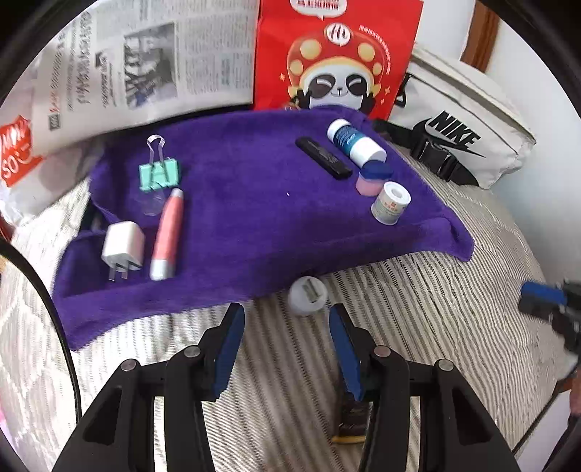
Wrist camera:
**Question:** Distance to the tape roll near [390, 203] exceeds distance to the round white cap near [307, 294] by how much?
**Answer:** The depth gap between the round white cap near [307, 294] and the farther tape roll near [390, 203] is 4.7 cm.

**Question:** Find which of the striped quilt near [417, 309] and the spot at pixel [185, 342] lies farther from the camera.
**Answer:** Looking at the striped quilt near [417, 309] and the spot at pixel [185, 342], the one further back is the striped quilt near [417, 309].

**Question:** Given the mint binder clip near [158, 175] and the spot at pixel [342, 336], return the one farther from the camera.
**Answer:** Seen from the camera, of the mint binder clip near [158, 175] and the spot at pixel [342, 336] the further one is the mint binder clip near [158, 175].

